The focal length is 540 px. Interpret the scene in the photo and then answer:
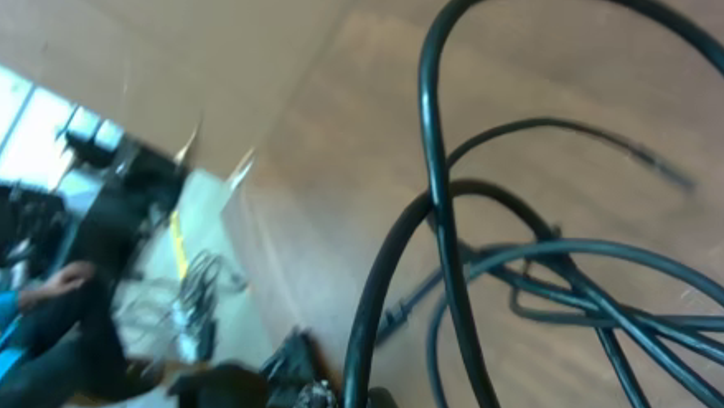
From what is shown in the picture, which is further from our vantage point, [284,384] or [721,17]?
[284,384]

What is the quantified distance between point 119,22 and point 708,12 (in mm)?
732

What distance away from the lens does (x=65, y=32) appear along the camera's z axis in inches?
30.00

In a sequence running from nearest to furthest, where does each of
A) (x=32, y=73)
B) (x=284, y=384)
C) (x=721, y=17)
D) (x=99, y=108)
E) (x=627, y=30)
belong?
(x=721, y=17) < (x=627, y=30) < (x=284, y=384) < (x=32, y=73) < (x=99, y=108)

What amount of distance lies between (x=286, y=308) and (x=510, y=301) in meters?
0.335

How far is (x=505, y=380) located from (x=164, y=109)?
688 mm

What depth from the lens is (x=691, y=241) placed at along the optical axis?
35.0 centimetres

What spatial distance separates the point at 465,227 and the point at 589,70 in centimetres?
17.6

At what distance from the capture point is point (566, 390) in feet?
1.218

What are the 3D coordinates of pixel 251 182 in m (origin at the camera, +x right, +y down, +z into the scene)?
(-0.188, -0.036, 0.913)

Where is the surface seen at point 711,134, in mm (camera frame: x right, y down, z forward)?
(242, -48, 369)

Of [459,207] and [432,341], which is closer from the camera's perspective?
[432,341]

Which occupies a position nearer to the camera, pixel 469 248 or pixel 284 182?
pixel 469 248

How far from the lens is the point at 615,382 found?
349 millimetres

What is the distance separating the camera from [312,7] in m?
0.882

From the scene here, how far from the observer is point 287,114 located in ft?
3.003

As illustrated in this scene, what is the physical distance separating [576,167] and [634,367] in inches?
6.53

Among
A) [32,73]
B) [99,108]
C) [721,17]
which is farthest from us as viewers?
[99,108]

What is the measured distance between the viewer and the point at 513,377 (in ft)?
1.330

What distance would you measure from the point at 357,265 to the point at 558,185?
0.246m

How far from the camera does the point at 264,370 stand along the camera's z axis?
60.6 centimetres

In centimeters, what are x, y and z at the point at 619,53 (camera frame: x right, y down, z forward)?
(21.8, -12.7, 45.5)

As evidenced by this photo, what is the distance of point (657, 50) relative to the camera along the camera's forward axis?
0.429 metres
